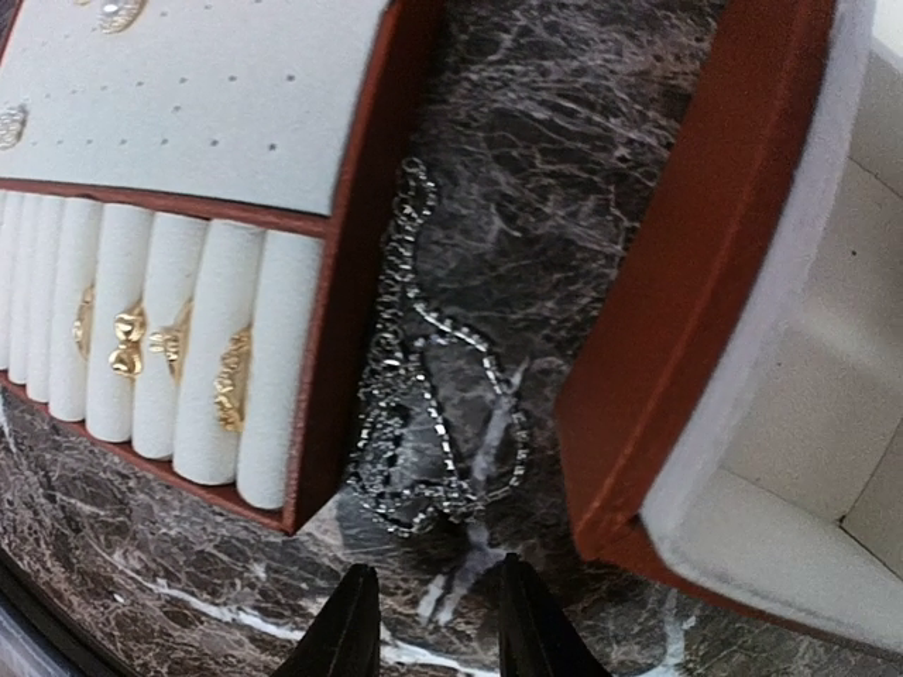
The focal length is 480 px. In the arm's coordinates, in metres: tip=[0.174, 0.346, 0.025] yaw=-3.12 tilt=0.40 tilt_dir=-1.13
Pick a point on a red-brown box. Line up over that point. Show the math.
Red-brown box: at (706, 254)
Spot straight below the gripper: (450, 552)
Gap right in the image: about 0.035 m
Gap up in the image: about 0.064 m
Image right, in the arm's axes = (cos(yaw), sin(yaw)) = (cos(-3.12), sin(-3.12)) = (-1.000, -0.022)
Image up, in the arm's axes = (-sin(yaw), cos(yaw)) = (0.022, -1.000)
Move = gap right * image right + gap up * image up = 0.035 * (-1.000, -0.022) + 0.064 * (0.022, -1.000) = (-0.034, -0.065) m
New position = tip + move = (0.174, 0.346) + (-0.034, -0.065) = (0.140, 0.281) m
Length of the move = sqrt((-0.034)^2 + (-0.065)^2) = 0.073 m
Lined up to begin with (within 0.02 m)? 0.073 >= 0.02, so no
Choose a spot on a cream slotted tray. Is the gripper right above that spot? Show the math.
Cream slotted tray: at (370, 239)
Spot straight below the gripper: (450, 552)
Gap right in the image: about -0.013 m
Gap up in the image: about 0.072 m
Image right, in the arm's axes = (cos(yaw), sin(yaw)) = (cos(-3.12), sin(-3.12)) = (-1.000, -0.022)
Image up, in the arm's axes = (-sin(yaw), cos(yaw)) = (0.022, -1.000)
Move = gap right * image right + gap up * image up = -0.013 * (-1.000, -0.022) + 0.072 * (0.022, -1.000) = (0.015, -0.072) m
New position = tip + move = (0.174, 0.346) + (0.015, -0.072) = (0.189, 0.274) m
Length of the move = sqrt(0.015^2 + (-0.072)^2) = 0.074 m
Lined up (within 0.02 m)? 0.074 >= 0.02, so no
